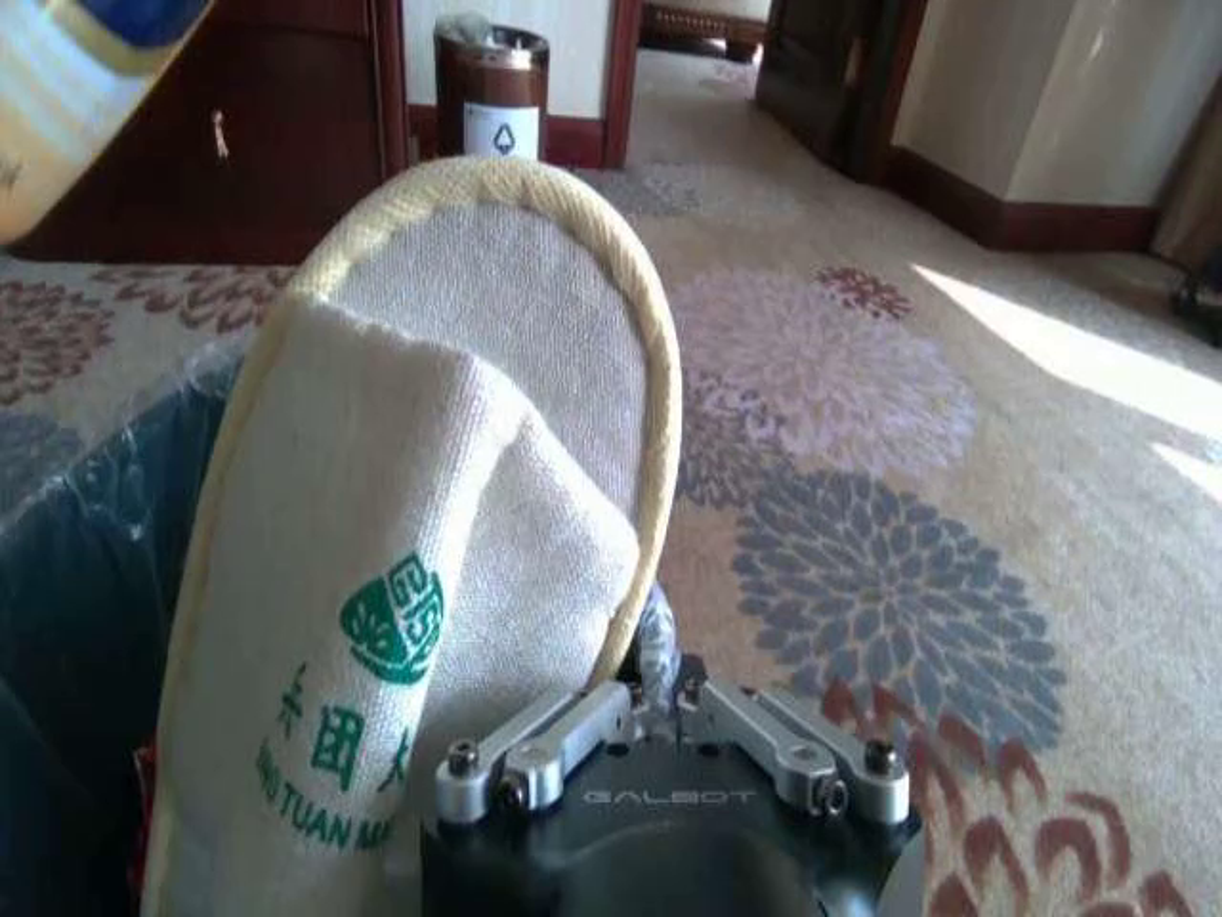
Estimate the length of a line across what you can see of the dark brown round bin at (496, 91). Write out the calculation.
Real span ≈ 19.6 cm
Opposite edges: (437, 89), (546, 93)
Apparent span = sqrt((546 - 437)^2 + (93 - 89)^2) = 109 px
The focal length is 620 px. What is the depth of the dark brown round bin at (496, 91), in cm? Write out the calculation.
Distance from the camera = focal length * real span / apparent span = 620 * 19.6 / 109 = 111.5 cm
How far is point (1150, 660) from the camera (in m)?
0.69
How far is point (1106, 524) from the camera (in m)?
0.85
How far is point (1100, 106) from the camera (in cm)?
156.2
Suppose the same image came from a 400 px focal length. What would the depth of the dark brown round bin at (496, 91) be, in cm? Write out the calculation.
Distance from the camera = focal length * real span / apparent span = 400 * 19.6 / 109 = 71.9 cm
